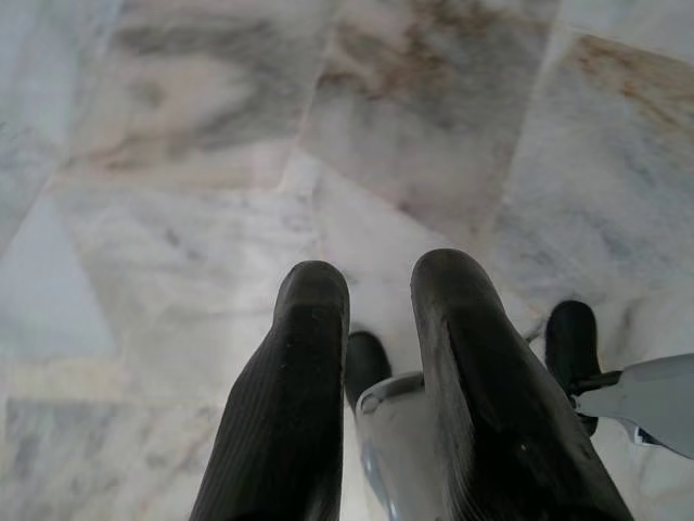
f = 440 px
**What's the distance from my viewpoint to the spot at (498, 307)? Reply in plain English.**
8.4cm from the camera.

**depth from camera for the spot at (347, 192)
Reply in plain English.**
64.5cm from the camera.

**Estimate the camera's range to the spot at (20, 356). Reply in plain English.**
That's 63.7cm.

